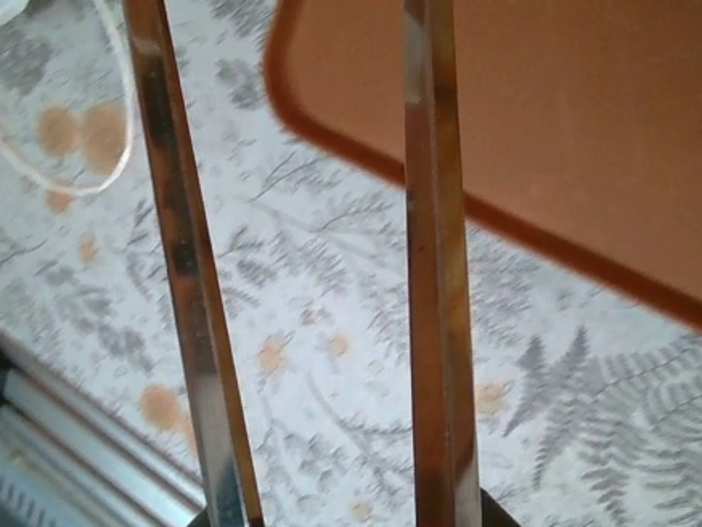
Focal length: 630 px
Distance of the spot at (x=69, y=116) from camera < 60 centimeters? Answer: Yep.
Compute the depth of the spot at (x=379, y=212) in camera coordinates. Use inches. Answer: About 11 inches from the camera.
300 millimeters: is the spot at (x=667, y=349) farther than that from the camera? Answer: Nope.
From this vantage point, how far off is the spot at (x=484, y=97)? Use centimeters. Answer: Around 26 centimeters.
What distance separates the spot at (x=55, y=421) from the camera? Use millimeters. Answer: Somewhere near 405 millimeters.
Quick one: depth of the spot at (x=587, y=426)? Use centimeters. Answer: It's roughly 26 centimeters from the lens.
